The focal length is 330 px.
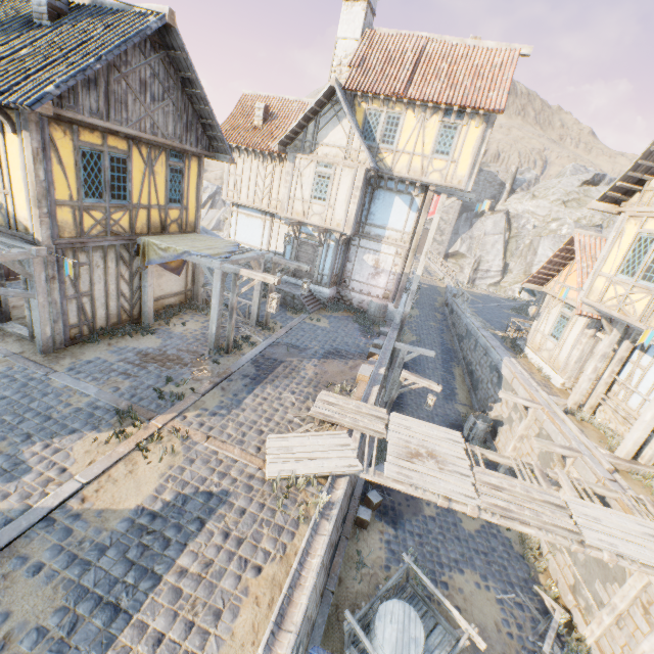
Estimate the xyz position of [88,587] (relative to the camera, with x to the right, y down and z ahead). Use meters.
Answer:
(-3.26, 3.55, 4.47)

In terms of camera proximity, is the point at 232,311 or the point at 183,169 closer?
the point at 232,311

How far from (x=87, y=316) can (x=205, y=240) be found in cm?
441

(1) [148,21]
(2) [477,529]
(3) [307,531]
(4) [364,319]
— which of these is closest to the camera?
(3) [307,531]

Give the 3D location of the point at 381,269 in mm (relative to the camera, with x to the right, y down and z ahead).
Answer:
(2871, -3032, 17172)

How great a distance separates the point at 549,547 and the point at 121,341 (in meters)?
14.8

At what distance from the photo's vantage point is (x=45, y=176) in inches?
300

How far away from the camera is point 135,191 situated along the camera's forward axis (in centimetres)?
995

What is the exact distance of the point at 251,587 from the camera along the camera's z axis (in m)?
4.88

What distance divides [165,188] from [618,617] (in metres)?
17.0

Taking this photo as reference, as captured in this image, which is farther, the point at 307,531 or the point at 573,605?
the point at 573,605

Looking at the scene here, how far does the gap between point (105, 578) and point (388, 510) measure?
26.9ft

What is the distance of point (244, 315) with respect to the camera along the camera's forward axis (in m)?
14.3

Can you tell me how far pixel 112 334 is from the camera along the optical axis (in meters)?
10.4

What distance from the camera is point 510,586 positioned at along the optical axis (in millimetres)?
9102

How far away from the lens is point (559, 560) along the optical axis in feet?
31.6

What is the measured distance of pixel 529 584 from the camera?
9.27 metres

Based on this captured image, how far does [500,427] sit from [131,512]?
562 inches

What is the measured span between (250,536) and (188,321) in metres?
8.95

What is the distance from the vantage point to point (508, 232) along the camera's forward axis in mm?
46125

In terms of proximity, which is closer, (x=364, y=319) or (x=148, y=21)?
(x=148, y=21)

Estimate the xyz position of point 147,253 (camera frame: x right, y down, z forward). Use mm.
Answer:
(-5686, -2316, 10367)

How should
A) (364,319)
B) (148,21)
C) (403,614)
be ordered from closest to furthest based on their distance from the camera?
(403,614) < (148,21) < (364,319)
